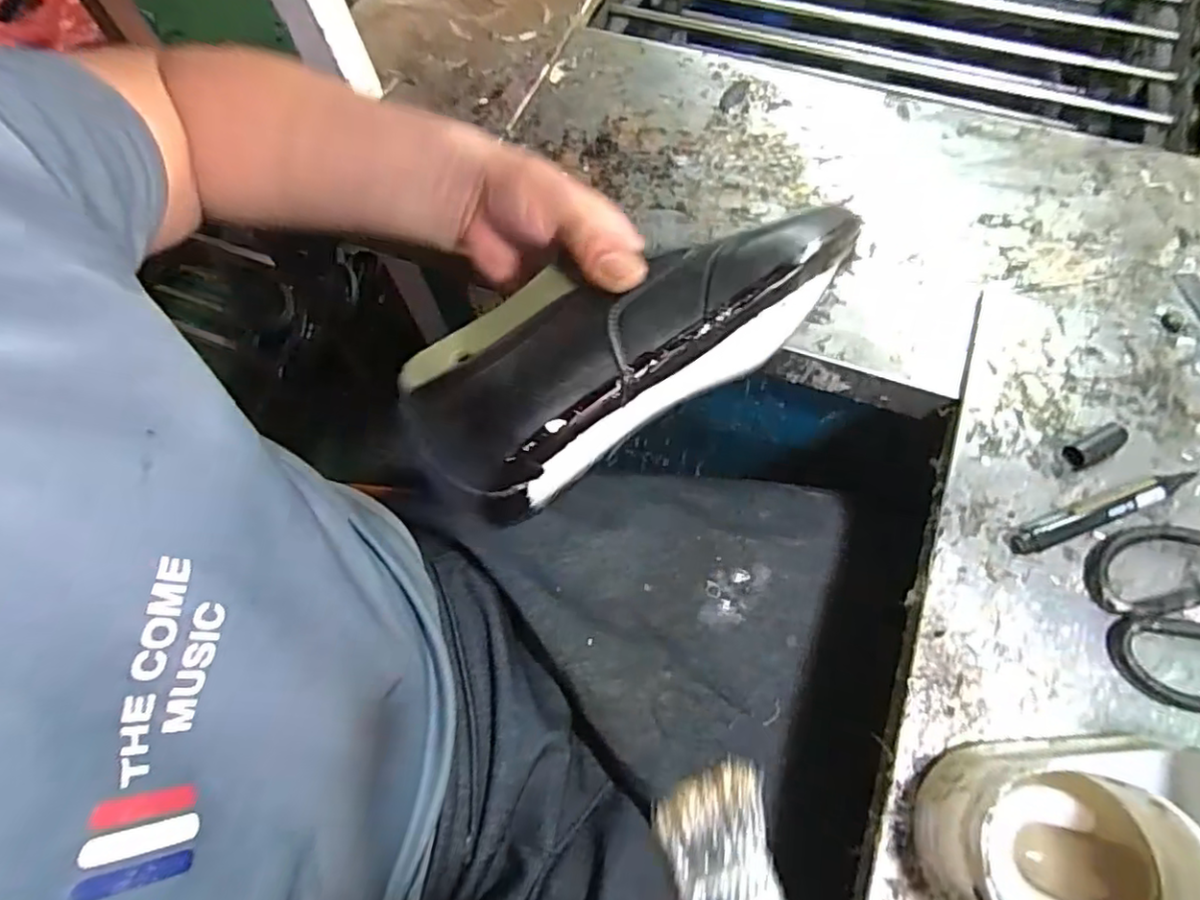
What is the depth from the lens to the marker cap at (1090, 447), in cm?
40.9
